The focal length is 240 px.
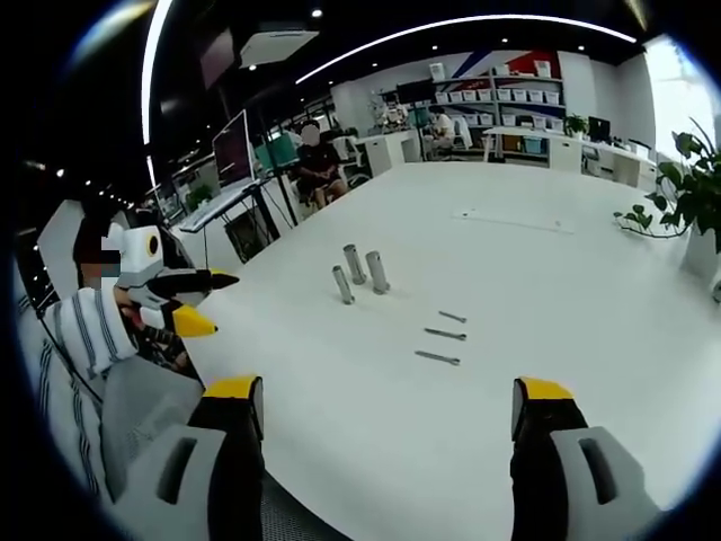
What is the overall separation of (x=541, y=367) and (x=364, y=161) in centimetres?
376.4

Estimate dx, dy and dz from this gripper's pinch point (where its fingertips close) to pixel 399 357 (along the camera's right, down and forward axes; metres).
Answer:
(0.024, 0.032, 0.139)

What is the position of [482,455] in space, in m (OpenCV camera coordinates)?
(0.095, 0.159, 0.151)

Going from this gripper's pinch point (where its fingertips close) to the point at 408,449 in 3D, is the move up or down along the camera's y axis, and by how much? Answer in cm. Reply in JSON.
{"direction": "down", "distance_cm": 9.7}

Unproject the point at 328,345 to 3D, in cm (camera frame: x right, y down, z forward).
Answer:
(-6.2, 9.1, 30.4)

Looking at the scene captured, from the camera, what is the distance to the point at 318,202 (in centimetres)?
218.0

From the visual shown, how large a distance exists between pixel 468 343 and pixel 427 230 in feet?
0.959

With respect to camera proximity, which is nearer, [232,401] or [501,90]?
[232,401]

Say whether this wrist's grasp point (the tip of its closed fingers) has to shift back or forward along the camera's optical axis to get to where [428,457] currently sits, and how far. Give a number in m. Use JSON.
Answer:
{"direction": "forward", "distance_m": 0.040}

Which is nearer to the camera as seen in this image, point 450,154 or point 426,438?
point 426,438

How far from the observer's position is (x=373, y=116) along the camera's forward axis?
15.720 feet

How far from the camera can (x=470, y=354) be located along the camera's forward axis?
243 mm

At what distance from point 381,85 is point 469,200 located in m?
5.648

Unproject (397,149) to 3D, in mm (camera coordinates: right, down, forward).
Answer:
(334, -1925, 3251)

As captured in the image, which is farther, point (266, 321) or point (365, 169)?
point (365, 169)

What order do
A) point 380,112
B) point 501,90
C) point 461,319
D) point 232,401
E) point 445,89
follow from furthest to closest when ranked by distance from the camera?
point 380,112 → point 445,89 → point 501,90 → point 461,319 → point 232,401

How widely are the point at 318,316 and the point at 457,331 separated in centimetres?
20.5

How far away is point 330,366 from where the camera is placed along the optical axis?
10.81 inches

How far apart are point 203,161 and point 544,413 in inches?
230.64

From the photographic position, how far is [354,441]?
193 mm

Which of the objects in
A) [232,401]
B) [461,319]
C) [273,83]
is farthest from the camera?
[273,83]

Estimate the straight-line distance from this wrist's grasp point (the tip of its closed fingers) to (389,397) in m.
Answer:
0.120

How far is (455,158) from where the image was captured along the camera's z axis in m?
3.826

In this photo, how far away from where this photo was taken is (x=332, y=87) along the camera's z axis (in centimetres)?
443.2

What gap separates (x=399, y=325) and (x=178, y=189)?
5463mm

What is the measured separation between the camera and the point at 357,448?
18.7 cm

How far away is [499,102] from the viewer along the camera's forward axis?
3296 millimetres
